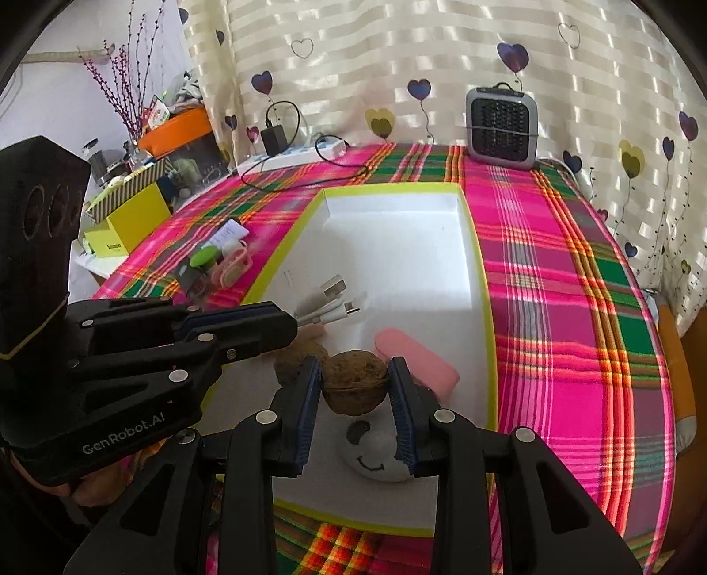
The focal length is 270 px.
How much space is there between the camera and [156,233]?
0.435 meters

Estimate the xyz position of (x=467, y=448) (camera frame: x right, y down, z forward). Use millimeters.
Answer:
(32, 42, 61)

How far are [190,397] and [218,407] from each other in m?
0.083

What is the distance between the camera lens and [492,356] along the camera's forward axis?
0.114 metres

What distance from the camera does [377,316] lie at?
18.6 cm

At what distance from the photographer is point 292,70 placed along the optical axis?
437 mm

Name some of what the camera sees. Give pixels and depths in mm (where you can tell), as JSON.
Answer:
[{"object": "white smiley ball", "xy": [376, 450], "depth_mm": 108}, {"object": "brown walnut", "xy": [353, 380], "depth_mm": 108}, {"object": "pink clip", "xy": [420, 362], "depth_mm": 125}, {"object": "coiled white USB cable", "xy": [330, 308]}]

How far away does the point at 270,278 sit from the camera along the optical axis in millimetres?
201

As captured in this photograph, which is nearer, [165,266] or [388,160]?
[165,266]

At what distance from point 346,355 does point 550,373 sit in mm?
123

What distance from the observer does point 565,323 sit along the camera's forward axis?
146 mm

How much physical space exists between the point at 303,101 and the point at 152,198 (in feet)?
1.290

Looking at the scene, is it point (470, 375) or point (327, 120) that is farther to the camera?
point (327, 120)

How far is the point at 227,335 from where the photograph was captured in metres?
0.111

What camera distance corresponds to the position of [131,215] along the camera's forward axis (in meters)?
0.398

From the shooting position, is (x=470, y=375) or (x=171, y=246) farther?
(x=171, y=246)

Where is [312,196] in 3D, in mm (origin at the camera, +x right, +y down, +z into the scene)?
(-55, -141, 362)

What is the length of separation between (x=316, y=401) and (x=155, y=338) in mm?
90
